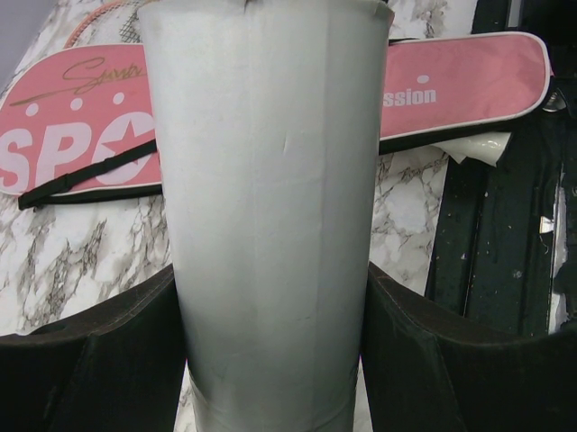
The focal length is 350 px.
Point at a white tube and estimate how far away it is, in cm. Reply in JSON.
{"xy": [267, 92], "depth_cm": 7.0}
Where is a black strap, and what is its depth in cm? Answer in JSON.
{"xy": [32, 198], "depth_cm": 44.2}
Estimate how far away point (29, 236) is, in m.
0.458
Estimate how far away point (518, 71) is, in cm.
29.6
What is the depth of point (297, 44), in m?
0.067
